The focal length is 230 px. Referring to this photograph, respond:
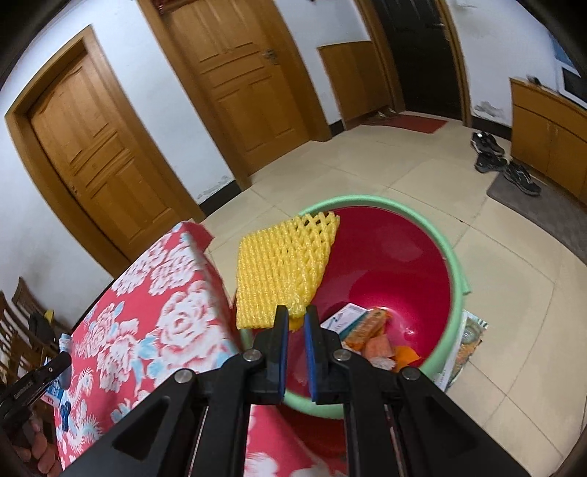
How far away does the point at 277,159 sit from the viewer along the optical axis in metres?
1.959

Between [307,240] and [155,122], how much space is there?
1.628 metres

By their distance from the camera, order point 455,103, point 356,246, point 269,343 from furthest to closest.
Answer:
point 455,103
point 356,246
point 269,343

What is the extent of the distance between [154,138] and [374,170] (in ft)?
4.918

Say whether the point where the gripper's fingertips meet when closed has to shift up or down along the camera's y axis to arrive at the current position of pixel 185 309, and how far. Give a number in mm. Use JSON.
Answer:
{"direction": "down", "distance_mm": 26}

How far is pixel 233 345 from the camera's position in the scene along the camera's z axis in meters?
0.182

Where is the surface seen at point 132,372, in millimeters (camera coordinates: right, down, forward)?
(-196, 142, 194)

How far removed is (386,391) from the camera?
62 millimetres

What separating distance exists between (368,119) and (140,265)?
2.371m

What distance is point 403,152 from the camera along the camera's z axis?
1.322 m

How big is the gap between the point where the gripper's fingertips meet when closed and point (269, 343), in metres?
0.044

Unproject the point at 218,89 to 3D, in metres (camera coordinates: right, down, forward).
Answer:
(-0.606, -1.324, 1.364)

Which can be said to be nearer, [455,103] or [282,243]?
[282,243]

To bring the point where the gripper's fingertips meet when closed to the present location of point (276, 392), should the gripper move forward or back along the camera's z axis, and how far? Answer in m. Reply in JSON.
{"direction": "back", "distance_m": 0.065}

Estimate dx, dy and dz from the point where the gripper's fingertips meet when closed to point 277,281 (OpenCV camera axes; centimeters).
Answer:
(-1.2, -1.9, 2.0)

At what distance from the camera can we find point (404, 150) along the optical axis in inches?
52.27

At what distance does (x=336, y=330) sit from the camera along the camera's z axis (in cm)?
38.0

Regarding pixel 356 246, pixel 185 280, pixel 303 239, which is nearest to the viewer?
pixel 303 239

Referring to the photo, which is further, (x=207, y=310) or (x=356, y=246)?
(x=356, y=246)

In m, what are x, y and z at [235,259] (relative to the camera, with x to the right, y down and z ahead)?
(-0.319, 0.024, 1.198)

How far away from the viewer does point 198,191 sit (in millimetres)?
1567

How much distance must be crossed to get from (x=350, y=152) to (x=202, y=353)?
1.712 m

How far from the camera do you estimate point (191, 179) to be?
4.882 feet

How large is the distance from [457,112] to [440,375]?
2324 mm

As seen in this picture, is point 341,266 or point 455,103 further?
point 455,103

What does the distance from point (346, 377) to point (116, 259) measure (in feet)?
7.060

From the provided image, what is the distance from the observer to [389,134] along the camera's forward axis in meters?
1.577
